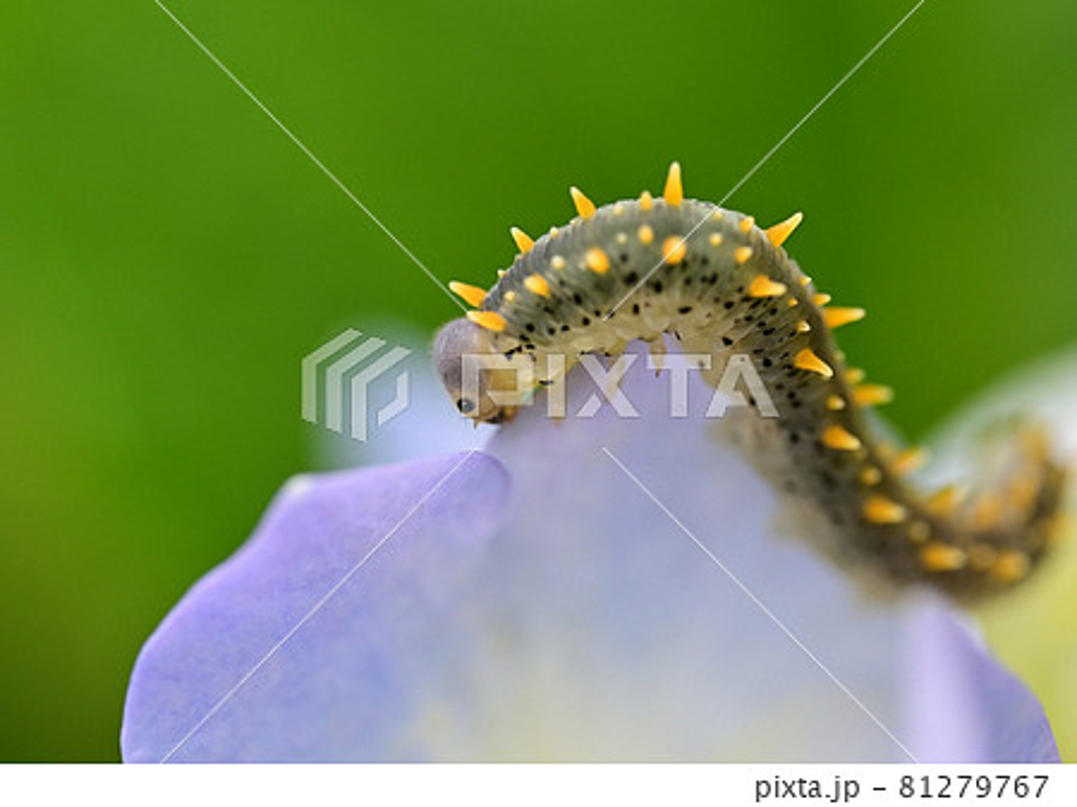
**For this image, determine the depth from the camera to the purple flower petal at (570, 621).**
The depth of the purple flower petal at (570, 621) is 6.0 cm.

